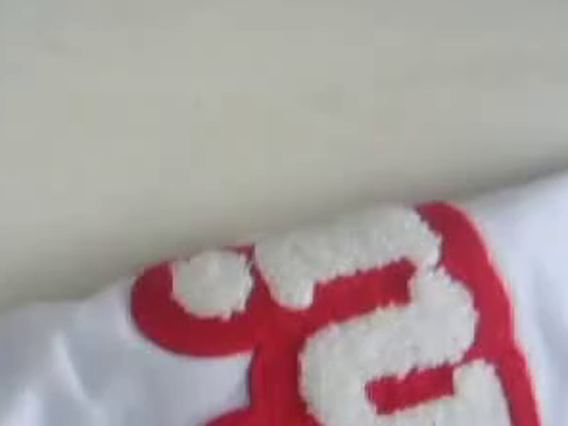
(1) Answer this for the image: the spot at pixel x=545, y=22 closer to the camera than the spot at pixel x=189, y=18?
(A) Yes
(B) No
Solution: B
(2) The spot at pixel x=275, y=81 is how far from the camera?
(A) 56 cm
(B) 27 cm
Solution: B
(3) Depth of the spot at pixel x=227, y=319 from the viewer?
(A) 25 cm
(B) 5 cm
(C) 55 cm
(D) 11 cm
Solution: A
